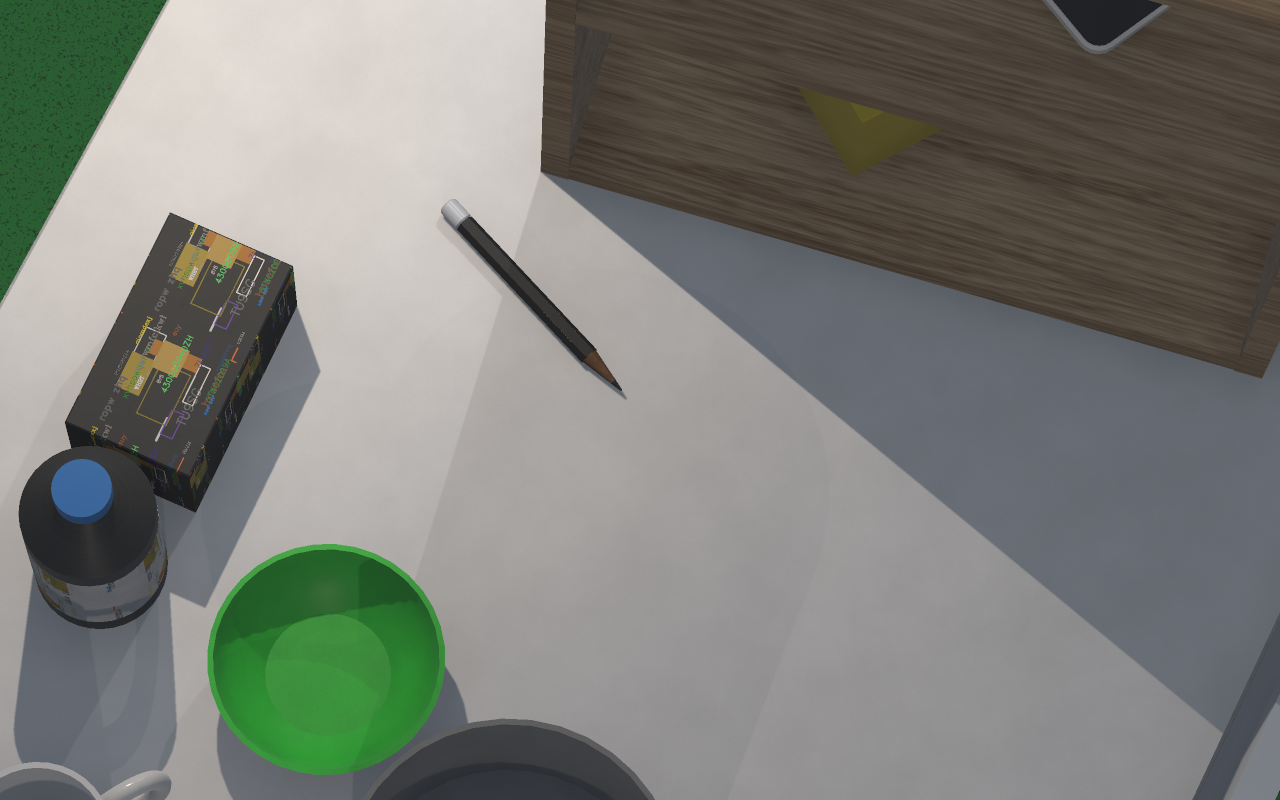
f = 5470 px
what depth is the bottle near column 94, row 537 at 273 cm
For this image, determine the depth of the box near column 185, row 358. 281 cm
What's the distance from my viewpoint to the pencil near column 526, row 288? 289 cm
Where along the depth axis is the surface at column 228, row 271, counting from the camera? 283 cm
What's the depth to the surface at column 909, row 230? 290 cm
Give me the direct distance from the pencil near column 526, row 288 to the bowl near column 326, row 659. 23 cm
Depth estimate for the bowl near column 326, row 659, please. 284 cm
